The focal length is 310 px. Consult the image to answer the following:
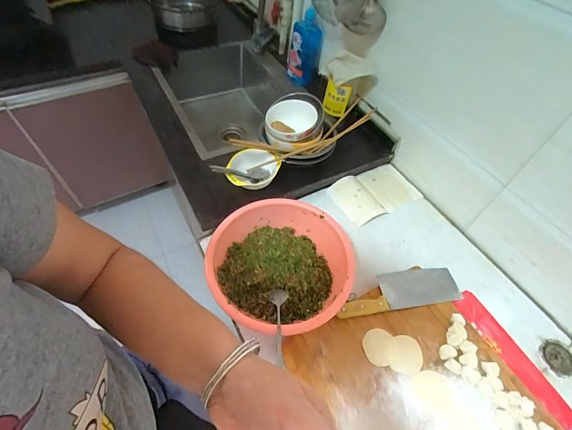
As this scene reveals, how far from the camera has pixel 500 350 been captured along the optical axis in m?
0.625

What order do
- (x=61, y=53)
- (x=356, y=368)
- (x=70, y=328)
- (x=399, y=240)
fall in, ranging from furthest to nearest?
(x=61, y=53), (x=399, y=240), (x=356, y=368), (x=70, y=328)

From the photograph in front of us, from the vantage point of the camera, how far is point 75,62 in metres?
1.209

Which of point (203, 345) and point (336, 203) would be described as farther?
point (336, 203)

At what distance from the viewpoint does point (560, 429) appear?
21.37 inches

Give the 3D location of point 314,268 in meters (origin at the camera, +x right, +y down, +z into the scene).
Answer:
(0.061, 0.113, 0.659)

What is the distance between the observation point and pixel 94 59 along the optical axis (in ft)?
4.030

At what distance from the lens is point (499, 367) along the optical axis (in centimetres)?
57.2

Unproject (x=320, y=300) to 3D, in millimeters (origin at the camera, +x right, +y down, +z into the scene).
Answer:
(71, 174, 637)

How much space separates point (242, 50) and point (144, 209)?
942mm

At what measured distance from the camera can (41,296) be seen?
24.8 cm

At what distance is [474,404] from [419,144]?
0.613 meters

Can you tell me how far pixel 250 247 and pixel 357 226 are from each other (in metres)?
0.287

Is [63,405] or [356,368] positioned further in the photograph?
[356,368]

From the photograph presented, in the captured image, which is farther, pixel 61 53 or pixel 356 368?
pixel 61 53

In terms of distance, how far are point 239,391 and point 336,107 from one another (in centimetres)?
81.3

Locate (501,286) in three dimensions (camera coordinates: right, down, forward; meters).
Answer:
(0.490, 0.163, 0.705)

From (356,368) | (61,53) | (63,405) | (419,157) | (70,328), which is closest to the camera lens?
(63,405)

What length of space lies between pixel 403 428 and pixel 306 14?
39.26 inches

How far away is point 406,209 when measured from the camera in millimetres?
810

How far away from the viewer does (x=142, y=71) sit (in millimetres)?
1089

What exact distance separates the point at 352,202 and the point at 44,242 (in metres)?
0.672

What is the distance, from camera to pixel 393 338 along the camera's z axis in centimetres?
60.7
